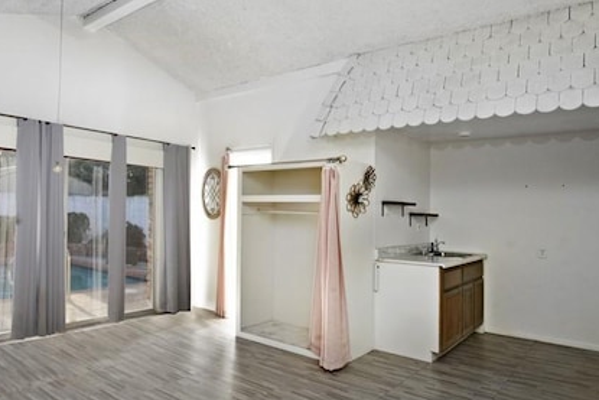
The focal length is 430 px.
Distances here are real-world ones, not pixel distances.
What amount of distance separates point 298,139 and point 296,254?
1.47 metres

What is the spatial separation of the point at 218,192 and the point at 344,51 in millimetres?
2622

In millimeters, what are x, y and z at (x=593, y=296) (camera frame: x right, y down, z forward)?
(3139, 1043, 5221)

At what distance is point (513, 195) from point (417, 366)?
2513 mm

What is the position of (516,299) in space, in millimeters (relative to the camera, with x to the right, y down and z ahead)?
(2553, 1194, 5653)

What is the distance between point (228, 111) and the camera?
20.4 feet

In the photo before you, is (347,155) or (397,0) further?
(347,155)

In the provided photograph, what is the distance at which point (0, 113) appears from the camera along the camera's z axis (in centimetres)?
426

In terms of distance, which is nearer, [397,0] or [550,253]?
[397,0]

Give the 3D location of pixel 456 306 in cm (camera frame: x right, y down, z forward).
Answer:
(163, 113, 491)

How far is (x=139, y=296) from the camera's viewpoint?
5.98 meters

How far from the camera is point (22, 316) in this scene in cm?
437

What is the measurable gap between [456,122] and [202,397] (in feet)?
11.3

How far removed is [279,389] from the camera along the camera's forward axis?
12.1ft

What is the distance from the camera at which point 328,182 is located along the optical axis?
14.2 ft

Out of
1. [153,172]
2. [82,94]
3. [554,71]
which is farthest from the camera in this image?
[153,172]

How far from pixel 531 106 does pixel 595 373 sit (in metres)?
2.57

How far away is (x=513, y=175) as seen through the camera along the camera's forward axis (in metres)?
5.67

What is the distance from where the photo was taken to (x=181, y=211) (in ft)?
19.9

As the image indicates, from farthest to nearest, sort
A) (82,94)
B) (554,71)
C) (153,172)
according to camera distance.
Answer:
(153,172) > (82,94) > (554,71)

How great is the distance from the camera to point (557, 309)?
213 inches

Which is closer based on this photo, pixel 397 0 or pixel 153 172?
pixel 397 0

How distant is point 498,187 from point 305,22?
3.15 meters
